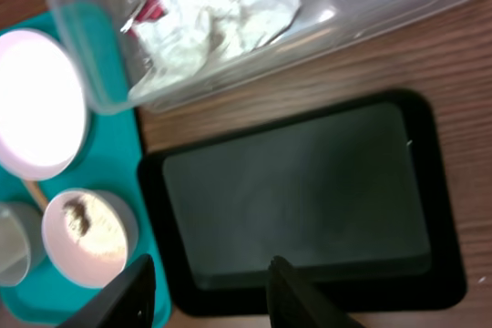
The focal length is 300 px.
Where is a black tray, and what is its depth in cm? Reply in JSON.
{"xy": [389, 201], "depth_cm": 27.4}
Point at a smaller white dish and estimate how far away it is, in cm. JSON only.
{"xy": [89, 270], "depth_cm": 36.4}
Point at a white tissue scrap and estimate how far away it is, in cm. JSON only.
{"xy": [209, 31], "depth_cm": 25.5}
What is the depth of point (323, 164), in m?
0.286
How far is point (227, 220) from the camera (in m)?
0.329
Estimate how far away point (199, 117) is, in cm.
32.4
